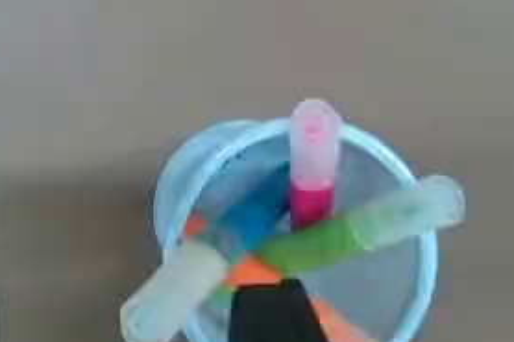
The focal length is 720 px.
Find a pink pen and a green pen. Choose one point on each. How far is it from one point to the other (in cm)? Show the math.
Pink pen: at (315, 126), depth ≈ 21.1 cm
Green pen: at (418, 209), depth ≈ 22.0 cm
Offset in the image plane ≈ 4.3 cm
Depth offset = 22.0 - 21.1 = 0.9 cm
Total distance = √(offset in the image plane² + depth offset²) = √(4.3² + 0.9²) = 4.4 cm
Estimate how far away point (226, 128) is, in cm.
31.8
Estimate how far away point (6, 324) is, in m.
0.312
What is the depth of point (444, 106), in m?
0.336
